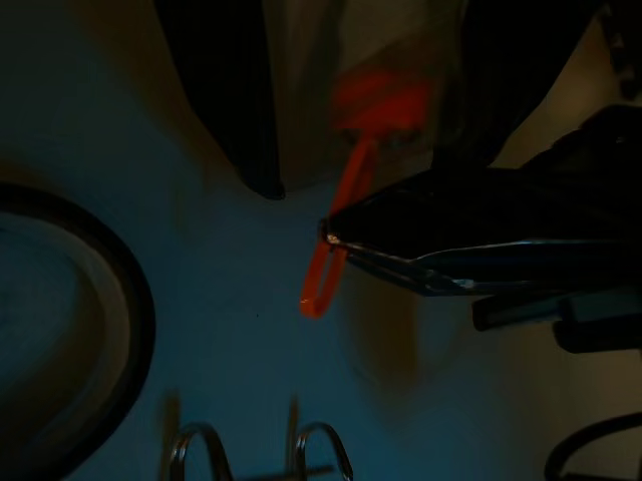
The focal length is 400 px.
In this image, the depth of the spot at (210,197) is roughly 126 mm.
From the look of it, the spot at (216,215) is 127 mm from the camera.
Of the spot at (439,274) and the spot at (254,304), the one nearer the lens is the spot at (439,274).
The 3D distance between the spot at (156,390) and the spot at (216,215) comes to 54 mm.
The range from the camera to the spot at (156,390) is 102 mm.
From where the picture was taken, the spot at (12,246) is about 84 mm away.
The depth of the spot at (54,398) is 87 mm.
In the real scene, the spot at (254,304) and the spot at (54,398) are separated by 61 mm, point to point.
